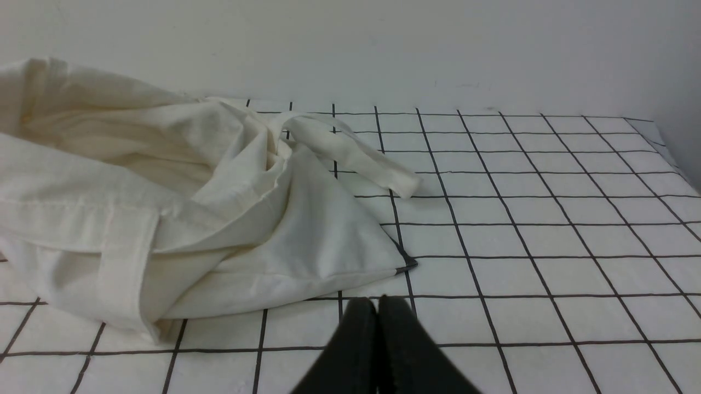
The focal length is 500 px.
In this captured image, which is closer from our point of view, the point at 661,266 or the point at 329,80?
the point at 661,266

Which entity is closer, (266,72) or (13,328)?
(13,328)

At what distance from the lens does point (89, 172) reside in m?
0.281

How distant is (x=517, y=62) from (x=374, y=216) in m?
0.289

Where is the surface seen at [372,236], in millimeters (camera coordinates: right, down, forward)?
(17, 26, 378)

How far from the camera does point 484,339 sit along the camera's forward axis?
328mm

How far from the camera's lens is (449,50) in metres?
0.566

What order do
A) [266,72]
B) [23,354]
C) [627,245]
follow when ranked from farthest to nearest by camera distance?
[266,72], [627,245], [23,354]

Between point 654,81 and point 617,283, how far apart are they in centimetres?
33.6

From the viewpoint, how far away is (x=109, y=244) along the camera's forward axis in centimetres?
28.0

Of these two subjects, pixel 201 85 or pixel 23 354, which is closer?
pixel 23 354

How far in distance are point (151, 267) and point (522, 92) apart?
0.484 metres

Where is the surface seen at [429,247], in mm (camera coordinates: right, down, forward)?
(63, 37, 399)

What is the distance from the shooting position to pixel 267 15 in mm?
536

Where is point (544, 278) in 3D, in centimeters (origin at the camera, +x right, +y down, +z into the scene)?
(14.8, 5.9, 38.0)

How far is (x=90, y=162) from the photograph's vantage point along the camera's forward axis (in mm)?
284

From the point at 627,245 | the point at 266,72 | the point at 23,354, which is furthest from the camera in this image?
the point at 266,72

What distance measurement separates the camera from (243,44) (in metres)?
0.557

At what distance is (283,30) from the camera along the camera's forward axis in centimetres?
54.8

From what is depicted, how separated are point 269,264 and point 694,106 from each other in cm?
58.6

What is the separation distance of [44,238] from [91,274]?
0.106ft

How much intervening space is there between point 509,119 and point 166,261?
1.478ft

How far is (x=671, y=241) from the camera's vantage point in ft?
1.417
